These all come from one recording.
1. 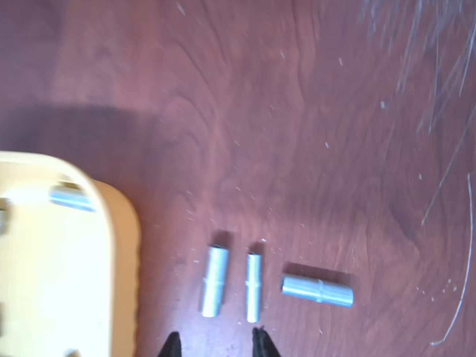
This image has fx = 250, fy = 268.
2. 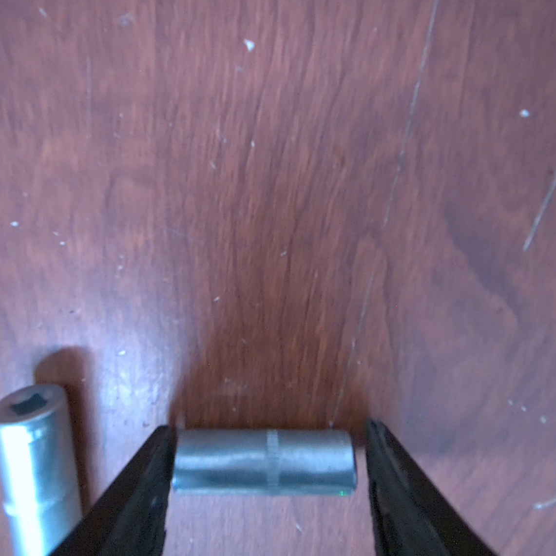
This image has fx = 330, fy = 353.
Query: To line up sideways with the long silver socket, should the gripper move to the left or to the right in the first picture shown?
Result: right
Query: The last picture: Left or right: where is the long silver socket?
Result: left
